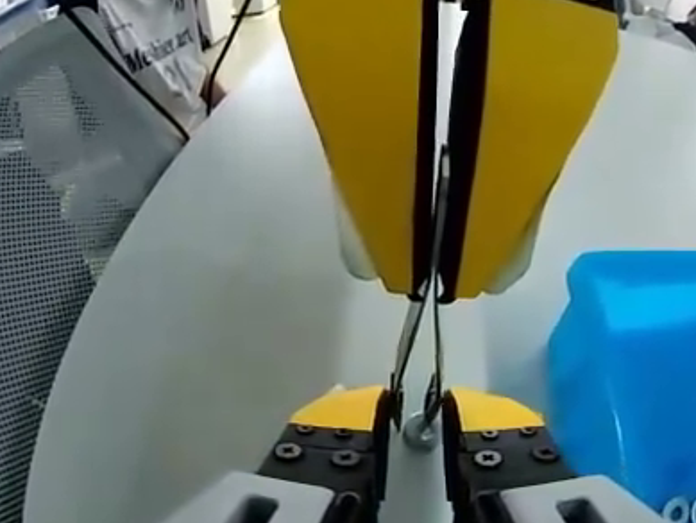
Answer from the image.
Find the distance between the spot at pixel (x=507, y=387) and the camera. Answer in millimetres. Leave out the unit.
142
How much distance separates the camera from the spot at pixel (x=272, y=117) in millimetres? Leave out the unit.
305
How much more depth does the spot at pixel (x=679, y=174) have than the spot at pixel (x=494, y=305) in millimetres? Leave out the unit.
45
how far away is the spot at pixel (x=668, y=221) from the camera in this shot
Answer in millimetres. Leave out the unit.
184
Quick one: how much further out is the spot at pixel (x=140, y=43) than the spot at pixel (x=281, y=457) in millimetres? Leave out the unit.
483
